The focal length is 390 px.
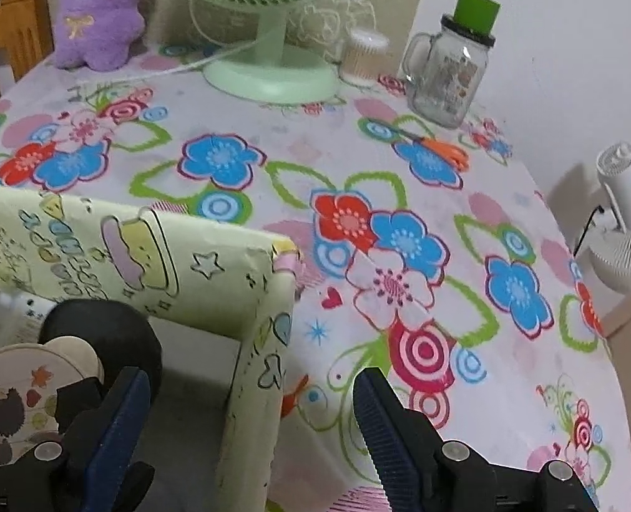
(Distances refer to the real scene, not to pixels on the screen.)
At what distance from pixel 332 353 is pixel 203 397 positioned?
87mm

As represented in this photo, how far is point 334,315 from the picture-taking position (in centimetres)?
24.7

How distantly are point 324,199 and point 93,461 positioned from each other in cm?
27.6

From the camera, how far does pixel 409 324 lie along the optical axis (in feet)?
0.841

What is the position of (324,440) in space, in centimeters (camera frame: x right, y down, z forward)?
(0.8, 10.0, 19.3)

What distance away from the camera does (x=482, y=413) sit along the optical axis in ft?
0.734

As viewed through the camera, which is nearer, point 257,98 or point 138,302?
point 138,302

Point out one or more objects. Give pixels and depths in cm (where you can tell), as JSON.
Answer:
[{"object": "glass jar", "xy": [448, 67]}, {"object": "swab pot", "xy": [366, 49], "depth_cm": 45.4}, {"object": "yellow cartoon-print box", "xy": [192, 262], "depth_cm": 15.0}, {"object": "purple plush", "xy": [98, 0], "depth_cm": 34.4}]

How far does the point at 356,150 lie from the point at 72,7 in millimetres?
401

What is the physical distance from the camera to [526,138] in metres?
0.642

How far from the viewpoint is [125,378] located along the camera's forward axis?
97 mm

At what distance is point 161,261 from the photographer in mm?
150

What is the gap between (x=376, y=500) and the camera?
0.578 ft

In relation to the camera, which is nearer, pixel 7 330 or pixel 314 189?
pixel 7 330

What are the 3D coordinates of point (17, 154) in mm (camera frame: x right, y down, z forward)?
(-282, -105, 280)

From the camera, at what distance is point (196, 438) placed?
0.169 meters

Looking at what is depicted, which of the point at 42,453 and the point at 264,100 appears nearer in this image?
the point at 42,453

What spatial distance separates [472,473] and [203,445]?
5.60 inches
